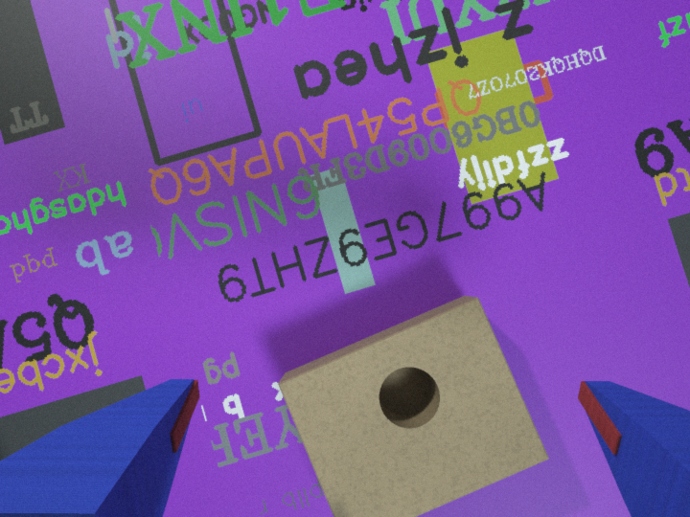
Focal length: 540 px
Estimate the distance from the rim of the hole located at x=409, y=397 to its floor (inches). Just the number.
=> 0.7
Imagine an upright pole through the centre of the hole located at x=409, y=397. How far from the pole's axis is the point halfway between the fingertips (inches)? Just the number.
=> 0.6
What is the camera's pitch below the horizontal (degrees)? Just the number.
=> 88
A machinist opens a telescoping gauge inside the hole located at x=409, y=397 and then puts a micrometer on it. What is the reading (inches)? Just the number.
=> 0.8
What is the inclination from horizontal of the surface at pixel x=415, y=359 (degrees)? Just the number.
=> 0
